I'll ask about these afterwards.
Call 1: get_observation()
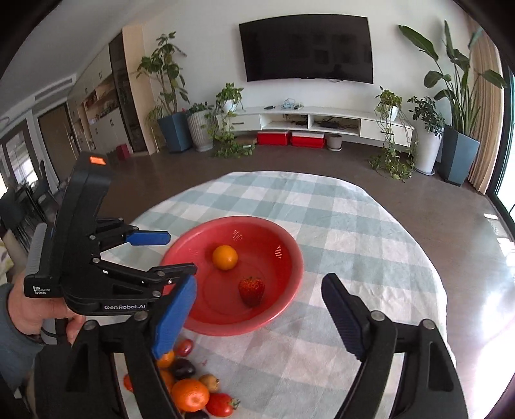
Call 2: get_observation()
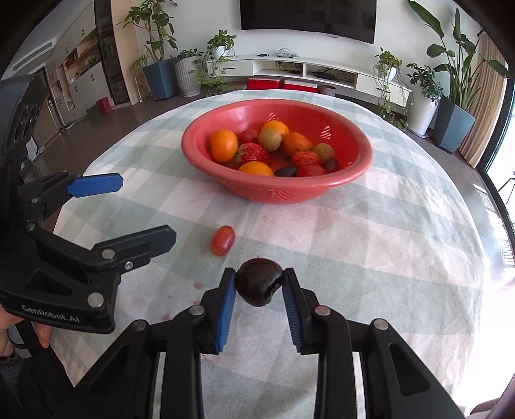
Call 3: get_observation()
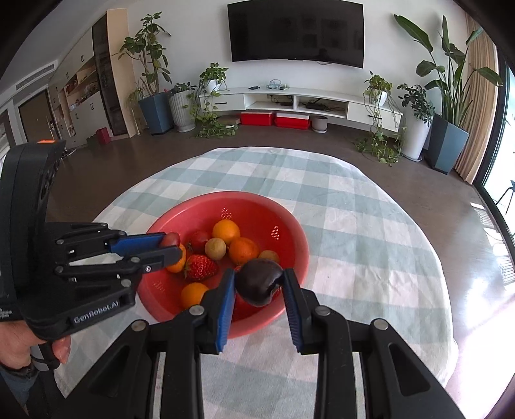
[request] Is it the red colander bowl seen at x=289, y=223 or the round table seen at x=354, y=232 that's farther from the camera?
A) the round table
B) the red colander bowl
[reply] A)
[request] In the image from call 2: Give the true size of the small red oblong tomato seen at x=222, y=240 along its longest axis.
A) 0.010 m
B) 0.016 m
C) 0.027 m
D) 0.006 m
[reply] C)
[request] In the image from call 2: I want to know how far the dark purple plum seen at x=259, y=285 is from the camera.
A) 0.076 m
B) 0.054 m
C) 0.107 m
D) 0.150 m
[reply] C)
